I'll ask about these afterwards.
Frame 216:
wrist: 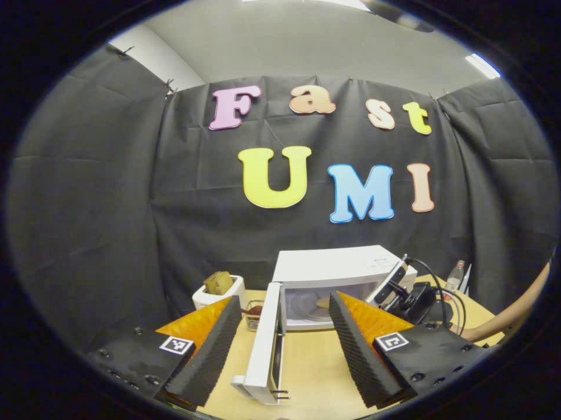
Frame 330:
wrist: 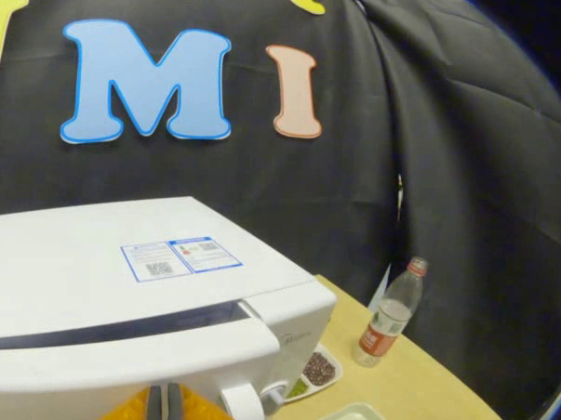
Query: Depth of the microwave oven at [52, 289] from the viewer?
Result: Roughly 14.1 cm.
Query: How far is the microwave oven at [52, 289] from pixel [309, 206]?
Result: Roughly 74.2 cm.
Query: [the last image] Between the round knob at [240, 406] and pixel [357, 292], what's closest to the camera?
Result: The round knob at [240, 406].
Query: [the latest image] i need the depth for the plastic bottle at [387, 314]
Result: Roughly 44.5 cm.
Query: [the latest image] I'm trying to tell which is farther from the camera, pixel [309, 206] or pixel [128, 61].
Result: Pixel [309, 206].
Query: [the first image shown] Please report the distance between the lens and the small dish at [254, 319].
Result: Roughly 50.8 cm.
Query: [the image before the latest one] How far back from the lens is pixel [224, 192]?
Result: Roughly 84.0 cm.
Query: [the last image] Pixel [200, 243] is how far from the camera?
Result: Roughly 25.3 cm.
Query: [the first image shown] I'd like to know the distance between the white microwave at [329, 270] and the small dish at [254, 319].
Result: Roughly 31.0 cm.
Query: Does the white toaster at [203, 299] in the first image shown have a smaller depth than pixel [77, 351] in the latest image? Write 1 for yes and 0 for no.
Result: 0
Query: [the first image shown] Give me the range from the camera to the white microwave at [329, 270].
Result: Roughly 50.5 cm.
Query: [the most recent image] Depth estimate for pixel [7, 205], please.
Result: Roughly 34.3 cm.
